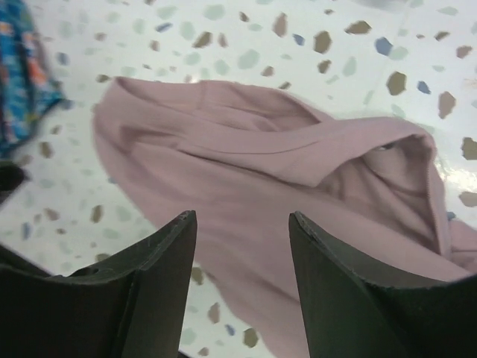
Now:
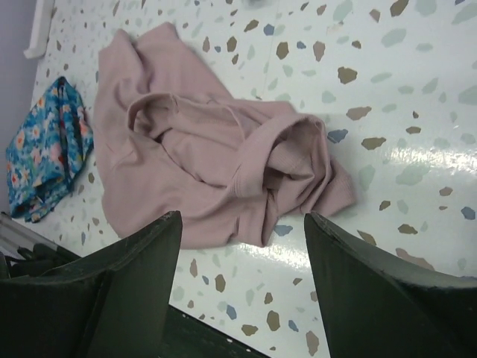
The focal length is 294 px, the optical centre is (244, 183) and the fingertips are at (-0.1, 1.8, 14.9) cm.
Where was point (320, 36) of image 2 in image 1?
[451, 87]
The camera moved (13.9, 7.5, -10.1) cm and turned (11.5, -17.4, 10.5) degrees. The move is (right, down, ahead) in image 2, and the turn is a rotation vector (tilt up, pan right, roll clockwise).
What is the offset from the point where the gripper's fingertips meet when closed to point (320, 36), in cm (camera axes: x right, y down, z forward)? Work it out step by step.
In image 1: (451, 87)
Lens distortion: small
Without the rotation = (451, 87) rotated by (-11.5, 17.4, -10.5) degrees = (579, 77)
Parallax in x = 579 - 320 = 259 px
Pixels from centre = 579 - 244 = 335 px
Depth = (focal length * move right - pixels from centre * move ahead) / parallax = (294 * 13.9 - 335 * (-10.1)) / 259 = (4086.6 - (-3383.5)) / 259 = 7470.1 / 259 = 28.8 cm
Right of the camera = (x - centre x) * depth / focal length = (320 - 244) * 28.8 / 294 = 7.4 cm
Down from the camera = (y - centre y) * depth / focal length = (36 - 183) * 28.8 / 294 = -14.4 cm
Offset = (right, down, depth) - fingertips = (7.4, -14.4, 28.8) - (-0.1, 1.8, 14.9) = (7.5, -16.2, 13.9) cm
Between the fingers? no
